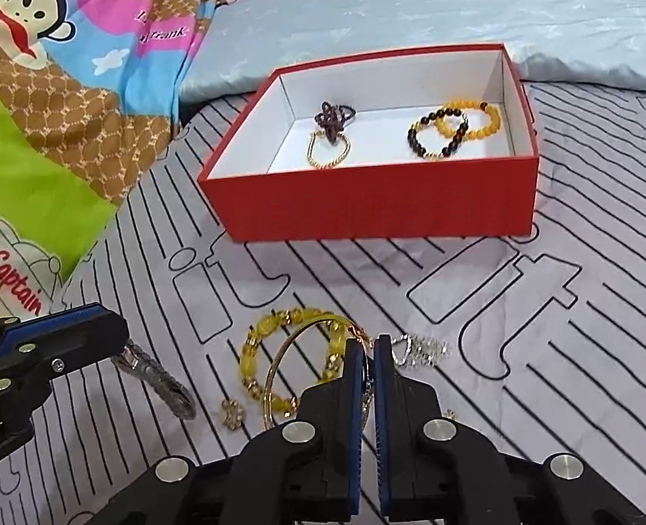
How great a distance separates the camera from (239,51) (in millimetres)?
537

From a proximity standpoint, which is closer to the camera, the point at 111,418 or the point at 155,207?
the point at 111,418

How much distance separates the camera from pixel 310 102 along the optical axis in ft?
1.34

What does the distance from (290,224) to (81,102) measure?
0.42 meters

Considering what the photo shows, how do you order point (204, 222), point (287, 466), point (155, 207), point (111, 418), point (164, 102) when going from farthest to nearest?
point (164, 102) > point (155, 207) > point (204, 222) > point (111, 418) > point (287, 466)

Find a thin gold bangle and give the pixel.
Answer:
(295, 369)

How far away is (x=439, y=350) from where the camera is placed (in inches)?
8.71

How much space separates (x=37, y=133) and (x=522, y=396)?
57.2cm

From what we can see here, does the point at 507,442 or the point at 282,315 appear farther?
the point at 282,315

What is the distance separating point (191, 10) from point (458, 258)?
71.3 centimetres

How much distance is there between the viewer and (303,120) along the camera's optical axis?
424 mm

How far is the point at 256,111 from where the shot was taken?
0.36m

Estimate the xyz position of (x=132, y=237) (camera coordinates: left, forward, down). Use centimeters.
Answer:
(19.1, 37.6, -2.3)

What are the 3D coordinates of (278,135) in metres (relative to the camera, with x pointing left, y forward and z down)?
(0.047, 0.398, -0.128)

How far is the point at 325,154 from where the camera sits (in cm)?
37.0

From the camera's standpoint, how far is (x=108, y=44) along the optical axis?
0.54 meters

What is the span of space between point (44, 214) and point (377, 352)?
1.438ft

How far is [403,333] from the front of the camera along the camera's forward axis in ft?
0.77
